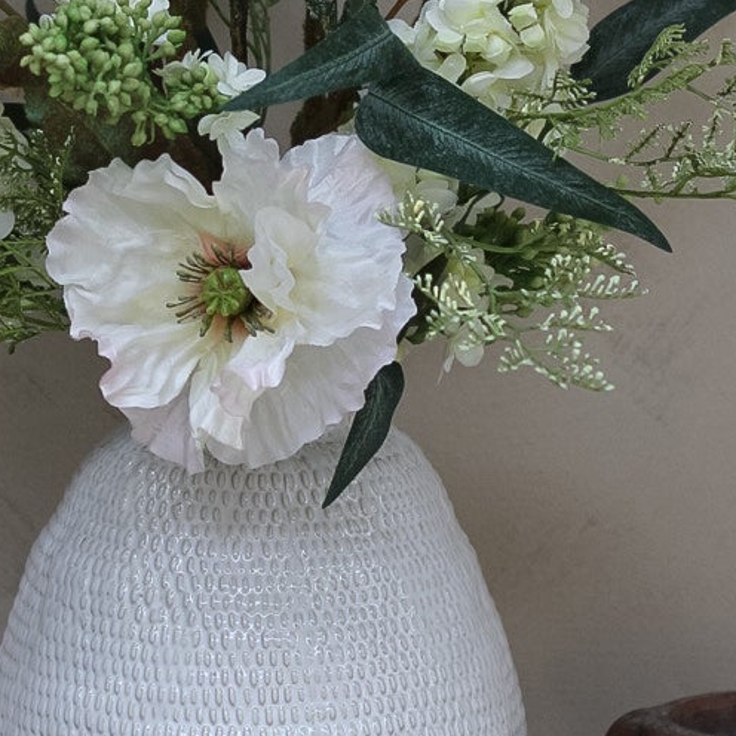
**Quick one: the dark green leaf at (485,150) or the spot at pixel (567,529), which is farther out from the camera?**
The spot at pixel (567,529).

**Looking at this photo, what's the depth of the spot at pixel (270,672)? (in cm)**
120.9 centimeters.

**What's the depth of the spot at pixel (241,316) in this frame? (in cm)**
118.0 centimeters.

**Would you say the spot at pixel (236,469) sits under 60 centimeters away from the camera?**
No.

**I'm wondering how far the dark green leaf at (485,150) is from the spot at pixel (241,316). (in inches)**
4.6 inches.

